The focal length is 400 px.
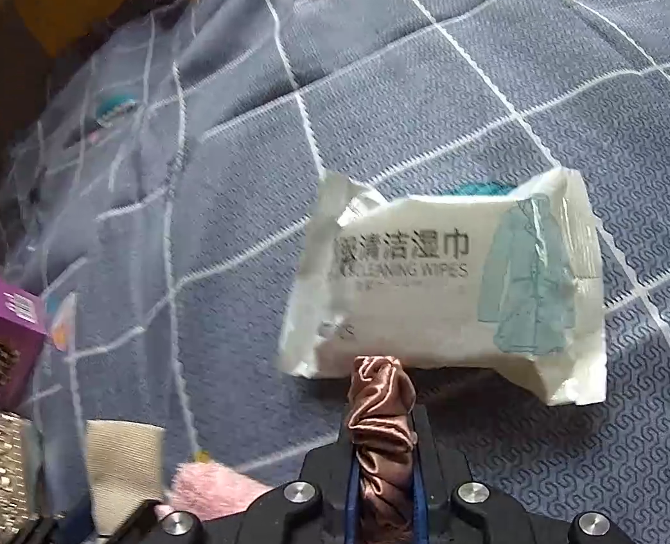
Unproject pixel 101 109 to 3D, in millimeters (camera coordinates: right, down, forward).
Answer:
(-342, -241, 465)

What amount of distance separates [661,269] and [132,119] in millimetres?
540

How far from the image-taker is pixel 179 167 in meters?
0.296

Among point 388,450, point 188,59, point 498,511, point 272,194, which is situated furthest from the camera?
point 188,59

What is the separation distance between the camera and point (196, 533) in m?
0.060

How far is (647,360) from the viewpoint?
132mm

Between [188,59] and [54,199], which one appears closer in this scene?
[188,59]

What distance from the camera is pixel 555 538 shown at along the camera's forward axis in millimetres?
54

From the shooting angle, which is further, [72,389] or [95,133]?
[95,133]

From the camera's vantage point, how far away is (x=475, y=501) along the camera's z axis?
0.213ft

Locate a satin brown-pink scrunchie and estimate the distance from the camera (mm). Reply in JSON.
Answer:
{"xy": [382, 422], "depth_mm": 93}

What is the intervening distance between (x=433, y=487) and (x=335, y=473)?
0.074 ft

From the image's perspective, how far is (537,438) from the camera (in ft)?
0.470

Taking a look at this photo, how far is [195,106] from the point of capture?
338 mm

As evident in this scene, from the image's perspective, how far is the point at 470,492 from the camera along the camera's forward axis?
0.224 ft

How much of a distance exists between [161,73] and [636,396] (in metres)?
0.570

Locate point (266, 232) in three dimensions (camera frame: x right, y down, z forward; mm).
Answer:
(-41, -24, 237)

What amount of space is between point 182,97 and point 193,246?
0.682ft
